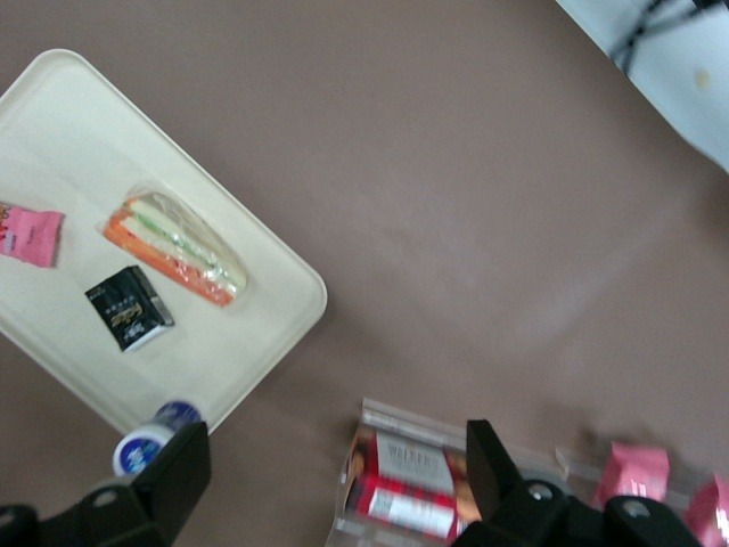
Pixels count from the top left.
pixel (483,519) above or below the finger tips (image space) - below
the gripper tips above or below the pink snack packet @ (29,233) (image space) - below
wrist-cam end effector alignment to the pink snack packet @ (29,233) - left by 0.323 m, up by 0.058 m
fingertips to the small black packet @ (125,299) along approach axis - 0.280 m
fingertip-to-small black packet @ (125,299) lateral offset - left by 0.235 m
